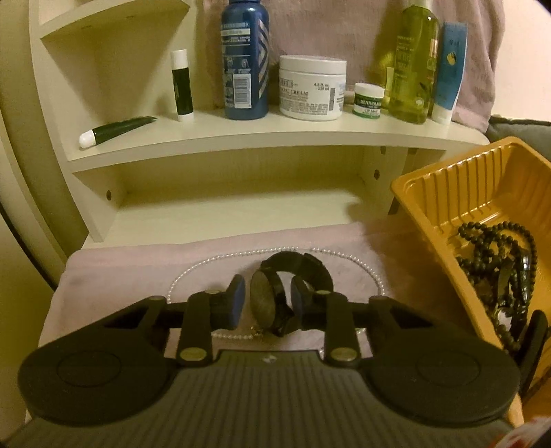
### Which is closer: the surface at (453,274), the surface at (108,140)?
The surface at (453,274)

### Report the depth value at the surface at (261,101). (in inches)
Approx. 8.2 in

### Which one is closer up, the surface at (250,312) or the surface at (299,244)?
The surface at (250,312)

